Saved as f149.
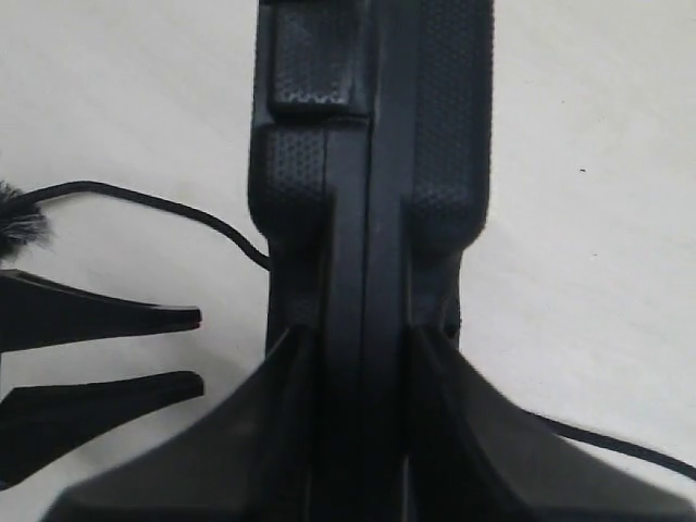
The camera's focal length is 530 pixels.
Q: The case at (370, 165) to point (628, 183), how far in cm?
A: 29.0
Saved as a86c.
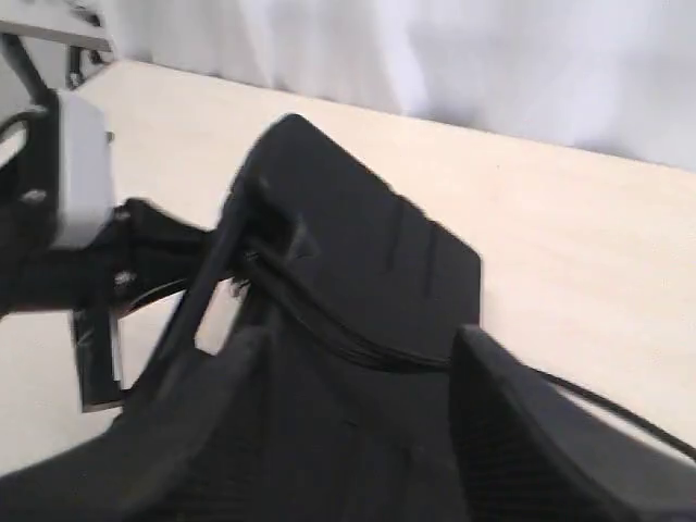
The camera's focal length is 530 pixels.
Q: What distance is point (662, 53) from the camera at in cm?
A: 50.3
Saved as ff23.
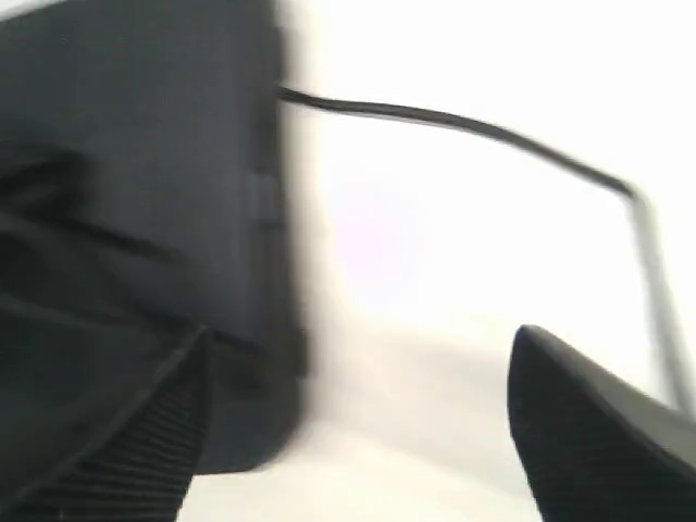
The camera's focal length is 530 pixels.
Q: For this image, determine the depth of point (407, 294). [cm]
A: 29.6
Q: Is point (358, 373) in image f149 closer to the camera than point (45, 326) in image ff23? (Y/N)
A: Y
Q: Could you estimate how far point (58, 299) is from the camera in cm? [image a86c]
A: 26.1
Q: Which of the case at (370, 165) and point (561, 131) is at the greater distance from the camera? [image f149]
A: point (561, 131)
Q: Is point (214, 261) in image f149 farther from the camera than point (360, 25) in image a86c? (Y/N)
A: N
